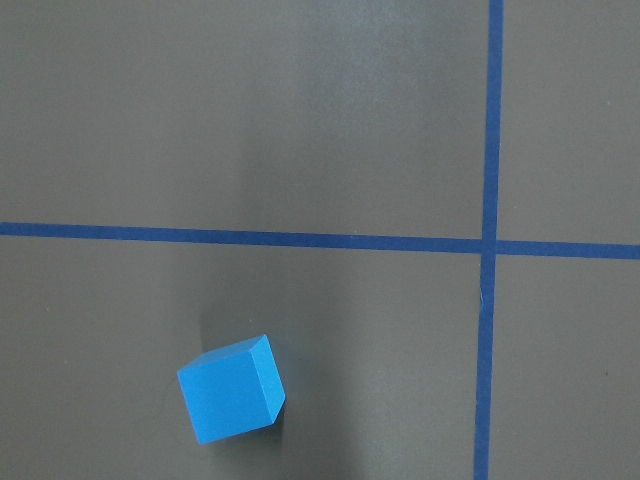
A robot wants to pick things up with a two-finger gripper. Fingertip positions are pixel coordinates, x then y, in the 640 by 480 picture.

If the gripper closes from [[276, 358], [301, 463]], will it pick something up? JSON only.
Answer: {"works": false, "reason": "finger_hits_object"}

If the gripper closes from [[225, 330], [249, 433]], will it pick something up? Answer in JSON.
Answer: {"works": true}

